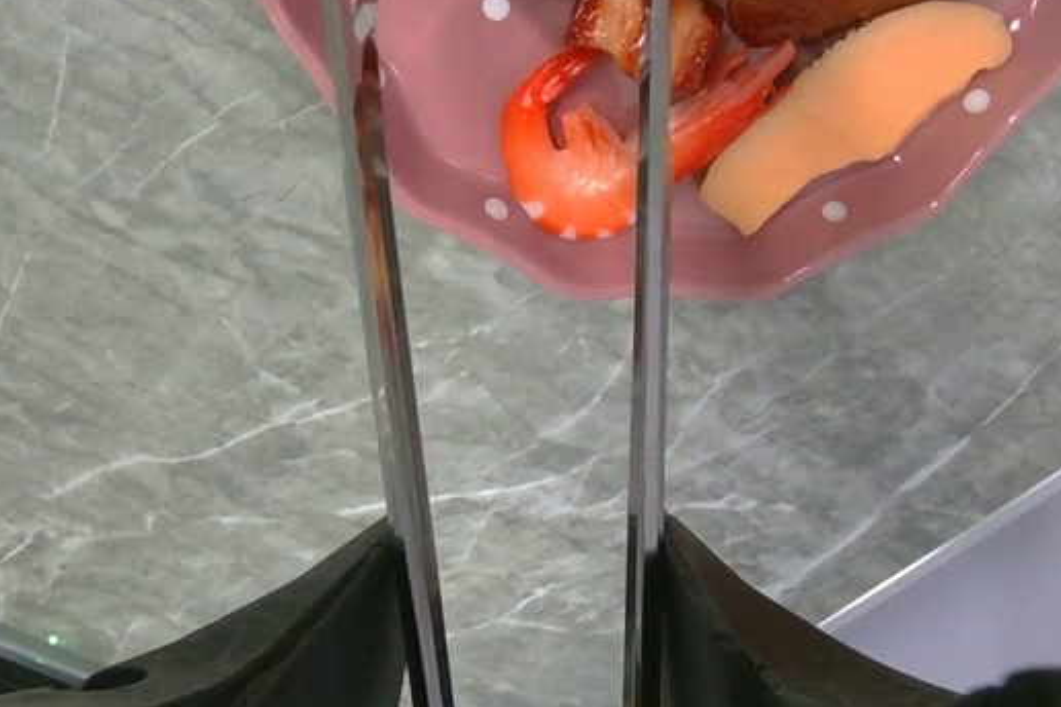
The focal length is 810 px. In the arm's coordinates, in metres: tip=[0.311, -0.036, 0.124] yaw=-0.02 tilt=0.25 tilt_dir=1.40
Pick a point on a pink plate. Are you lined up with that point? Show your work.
Pink plate: pixel (471, 21)
Spot straight below the gripper: (528, 263)
Error right in the picture ~ -0.012 m
Error up in the picture ~ 0.068 m
Picture right, in the arm's axes = (cos(yaw), sin(yaw)) = (cos(-0.02), sin(-0.02)) = (1.000, -0.020)
Picture up, in the arm's axes = (-sin(yaw), cos(yaw)) = (0.020, 1.000)
Move = error right * picture right + error up * picture up = -0.012 * (1.000, -0.020) + 0.068 * (0.020, 1.000) = (-0.011, 0.068) m
New position = tip + move = (0.311, -0.036) + (-0.011, 0.068) = (0.300, 0.032) m
Distance to move = sqrt((-0.011)**2 + 0.068**2) = 0.069 m
Lined up (within 0.02 m)? 0.069 >= 0.02, so no
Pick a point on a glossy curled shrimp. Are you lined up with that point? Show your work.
Glossy curled shrimp: pixel (576, 190)
Spot straight below the gripper: (528, 263)
Error right in the picture ~ 0.013 m
Error up in the picture ~ 0.029 m
Picture right, in the arm's axes = (cos(yaw), sin(yaw)) = (cos(-0.02), sin(-0.02)) = (1.000, -0.020)
Picture up, in the arm's axes = (-sin(yaw), cos(yaw)) = (0.020, 1.000)
Move = error right * picture right + error up * picture up = 0.013 * (1.000, -0.020) + 0.029 * (0.020, 1.000) = (0.014, 0.029) m
New position = tip + move = (0.311, -0.036) + (0.014, 0.029) = (0.325, -0.007) m
Distance to move = sqrt(0.014**2 + 0.029**2) = 0.032 m
Lined up (within 0.02 m)? 0.032 >= 0.02, so no
